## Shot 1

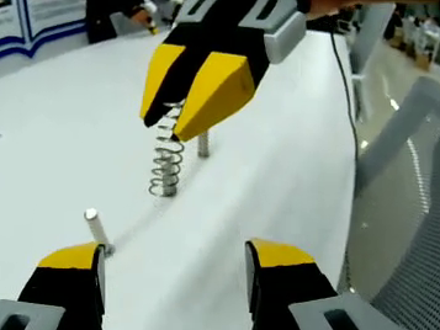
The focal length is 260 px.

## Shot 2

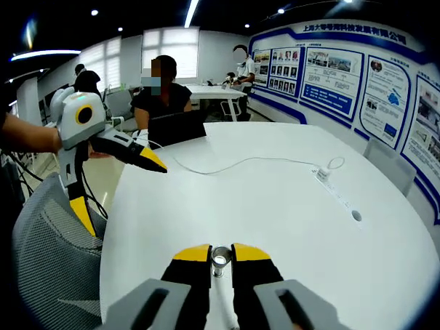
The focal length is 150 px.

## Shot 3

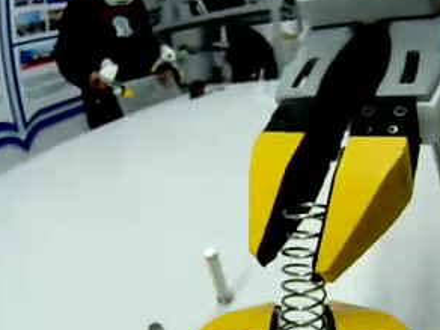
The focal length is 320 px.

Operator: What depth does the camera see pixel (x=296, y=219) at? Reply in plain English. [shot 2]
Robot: About 0.284 meters.
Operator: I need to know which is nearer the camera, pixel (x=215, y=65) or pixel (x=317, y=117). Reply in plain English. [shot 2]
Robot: Pixel (x=317, y=117) is the nearer one.
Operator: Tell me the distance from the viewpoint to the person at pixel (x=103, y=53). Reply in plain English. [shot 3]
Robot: 1.347 meters.
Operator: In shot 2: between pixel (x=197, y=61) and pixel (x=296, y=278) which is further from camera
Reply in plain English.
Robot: Pixel (x=197, y=61), by depth.
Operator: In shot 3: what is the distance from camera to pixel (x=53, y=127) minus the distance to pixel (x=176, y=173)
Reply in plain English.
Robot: Pixel (x=53, y=127) is 1.583 meters farther back.
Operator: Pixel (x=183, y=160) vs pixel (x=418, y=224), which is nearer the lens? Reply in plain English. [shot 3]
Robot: Closer: pixel (x=418, y=224)
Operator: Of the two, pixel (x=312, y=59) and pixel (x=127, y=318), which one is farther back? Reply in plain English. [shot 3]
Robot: Looks like pixel (x=127, y=318).
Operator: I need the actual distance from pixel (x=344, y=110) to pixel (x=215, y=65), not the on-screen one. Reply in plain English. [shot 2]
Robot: About 3.685 meters apart.
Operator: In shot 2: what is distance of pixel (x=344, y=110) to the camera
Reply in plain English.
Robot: It's roughly 1.537 meters from the lens.
